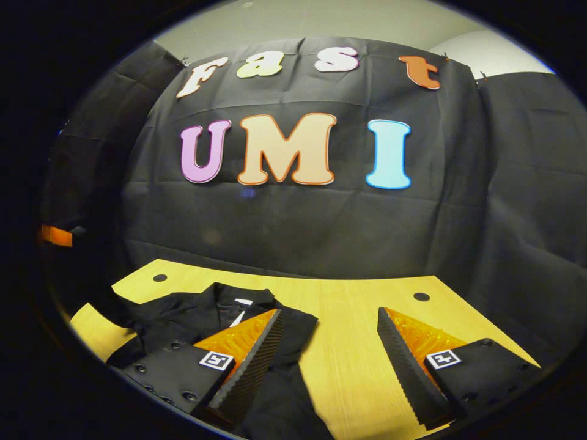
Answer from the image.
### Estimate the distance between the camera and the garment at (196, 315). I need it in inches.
About 15.2 inches.

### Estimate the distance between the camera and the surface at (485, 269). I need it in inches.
About 22.2 inches.

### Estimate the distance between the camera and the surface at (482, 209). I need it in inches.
About 23.0 inches.

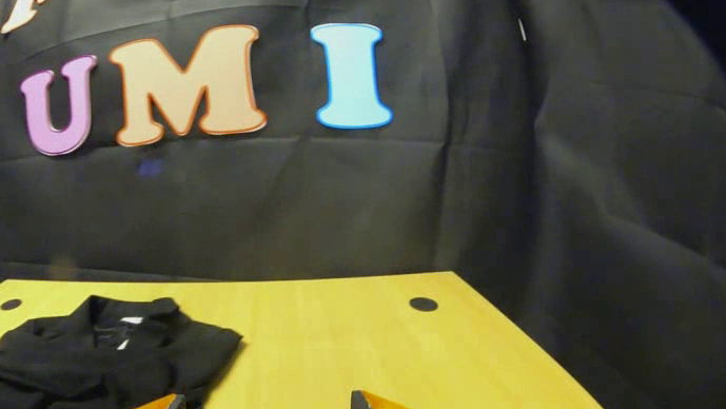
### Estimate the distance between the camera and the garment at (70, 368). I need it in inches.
About 9.1 inches.

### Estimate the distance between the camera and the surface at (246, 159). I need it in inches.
About 30.0 inches.

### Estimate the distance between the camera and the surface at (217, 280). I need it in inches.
About 30.9 inches.

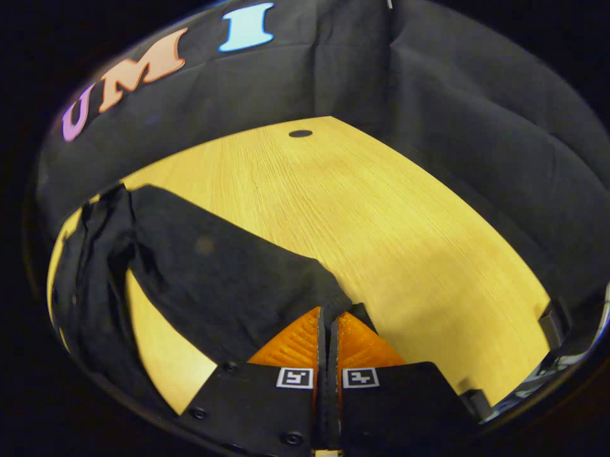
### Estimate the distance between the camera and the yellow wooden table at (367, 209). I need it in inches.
About 9.7 inches.

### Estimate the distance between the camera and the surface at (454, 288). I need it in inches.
About 6.0 inches.

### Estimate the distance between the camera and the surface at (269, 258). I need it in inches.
About 7.9 inches.

